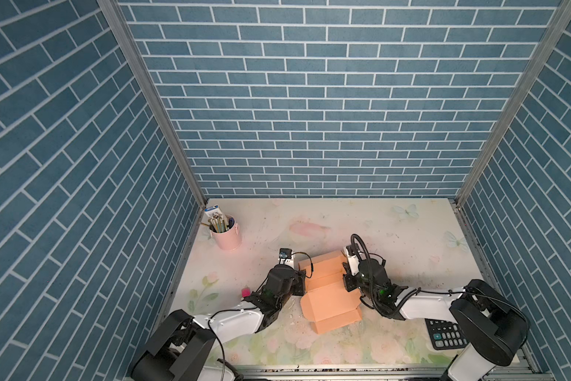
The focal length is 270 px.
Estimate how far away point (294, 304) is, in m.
0.92
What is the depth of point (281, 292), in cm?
70.4
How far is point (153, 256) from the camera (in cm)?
90.9
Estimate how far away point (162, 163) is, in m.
0.96
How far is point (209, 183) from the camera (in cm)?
119.3
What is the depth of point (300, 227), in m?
1.14
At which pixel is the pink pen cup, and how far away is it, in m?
(233, 237), 1.012 m
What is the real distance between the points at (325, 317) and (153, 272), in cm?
59.3
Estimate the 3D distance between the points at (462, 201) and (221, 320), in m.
1.16
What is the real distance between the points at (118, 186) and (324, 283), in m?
0.67
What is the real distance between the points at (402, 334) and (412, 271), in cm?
23.7
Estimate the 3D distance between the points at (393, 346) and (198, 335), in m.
0.61
